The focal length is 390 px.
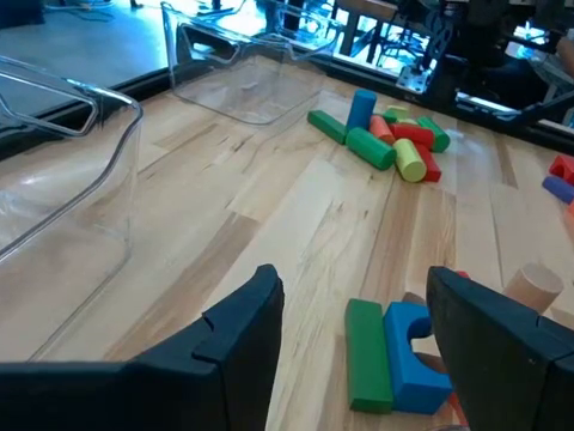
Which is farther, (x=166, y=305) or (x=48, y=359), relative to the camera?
(x=166, y=305)

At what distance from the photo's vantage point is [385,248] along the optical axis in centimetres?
35.1

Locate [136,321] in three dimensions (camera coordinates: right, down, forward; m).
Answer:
(-0.094, 0.067, 0.250)

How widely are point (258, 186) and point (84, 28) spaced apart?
12.062 feet

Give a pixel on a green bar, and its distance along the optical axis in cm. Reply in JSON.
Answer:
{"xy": [370, 354], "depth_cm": 23.9}

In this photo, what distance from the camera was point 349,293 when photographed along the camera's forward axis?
0.298m

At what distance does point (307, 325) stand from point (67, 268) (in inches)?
6.62

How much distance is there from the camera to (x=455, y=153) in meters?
0.555

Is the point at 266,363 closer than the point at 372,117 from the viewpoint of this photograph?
Yes

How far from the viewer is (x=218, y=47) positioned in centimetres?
47.6

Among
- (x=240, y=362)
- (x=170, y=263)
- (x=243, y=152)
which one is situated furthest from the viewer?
(x=243, y=152)

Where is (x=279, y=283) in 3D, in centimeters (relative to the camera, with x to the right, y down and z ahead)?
(-0.2, 1.7, 9.8)

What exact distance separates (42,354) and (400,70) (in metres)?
0.758

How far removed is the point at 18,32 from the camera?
2.945 meters

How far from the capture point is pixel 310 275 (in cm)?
30.7

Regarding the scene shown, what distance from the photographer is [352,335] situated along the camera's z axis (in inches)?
9.85

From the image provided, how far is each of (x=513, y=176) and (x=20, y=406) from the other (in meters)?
0.610

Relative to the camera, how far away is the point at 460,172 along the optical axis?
50.6cm
